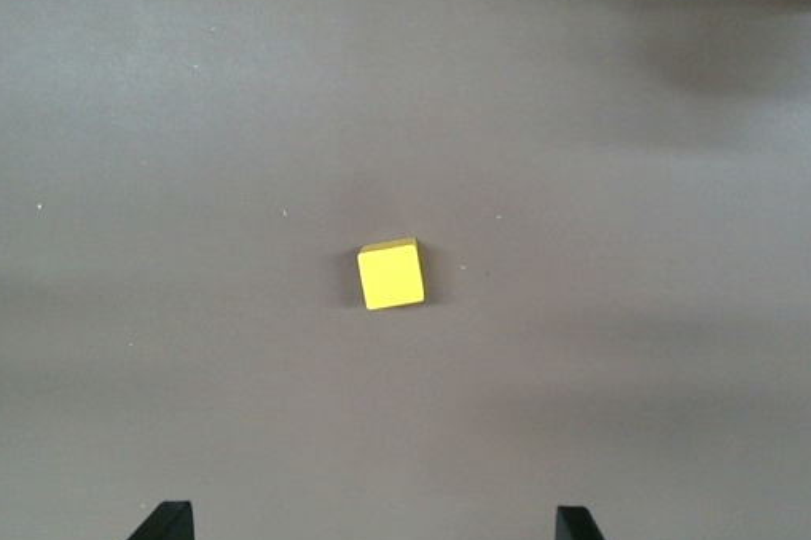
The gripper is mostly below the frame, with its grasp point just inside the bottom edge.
> Forward gap along the gripper's pointing direction between gripper tips and the yellow block in centimetres? Return JSON.
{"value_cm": 35.8}
> Are you pointing at the yellow block closely enough that the miss is under 3cm? Return JSON.
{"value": false}
